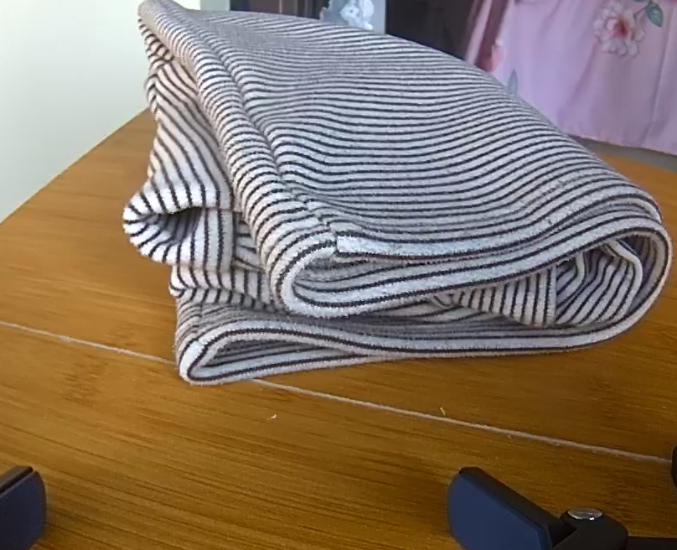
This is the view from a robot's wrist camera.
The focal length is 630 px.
### Give a pixel on the black-and-white striped garment, and its distance along the optical axis in cm.
(379, 192), 18.1 centimeters

### Please tell me the depth of the wooden table located at (245, 460) as seen from the camera.
It's about 16.6 centimeters away.

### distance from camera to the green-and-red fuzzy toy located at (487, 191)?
There isn't a green-and-red fuzzy toy in this view.

